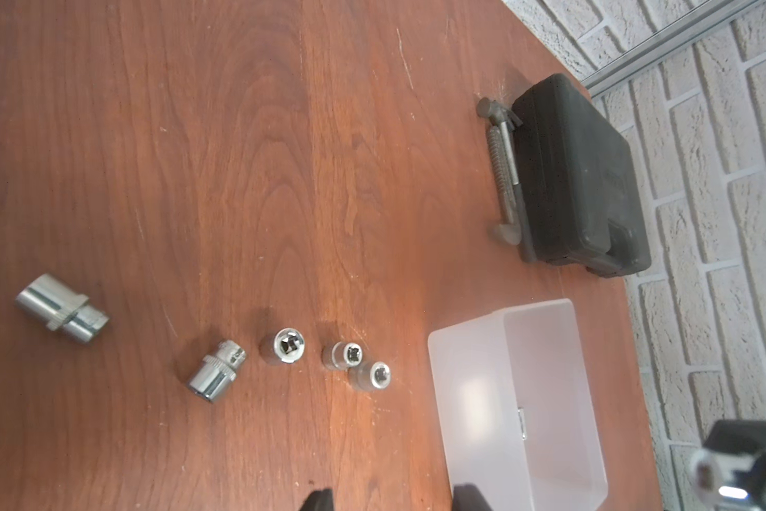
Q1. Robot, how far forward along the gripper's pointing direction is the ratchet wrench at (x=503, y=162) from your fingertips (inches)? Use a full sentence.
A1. The axial distance from the jaws to the ratchet wrench at (x=503, y=162) is 13 inches.

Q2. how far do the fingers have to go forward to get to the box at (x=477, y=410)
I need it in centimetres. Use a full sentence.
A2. The box at (x=477, y=410) lies ahead of the gripper tips, along the gripper axis, by 11 centimetres.

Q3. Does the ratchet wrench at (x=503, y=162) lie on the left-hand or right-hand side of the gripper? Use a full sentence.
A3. Horizontally, the ratchet wrench at (x=503, y=162) is offset from the gripper to the right.

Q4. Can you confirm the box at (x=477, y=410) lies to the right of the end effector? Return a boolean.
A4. true

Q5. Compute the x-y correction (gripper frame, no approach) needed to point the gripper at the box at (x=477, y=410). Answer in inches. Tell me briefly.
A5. You'd move 2 inches to the right and 3 inches down.

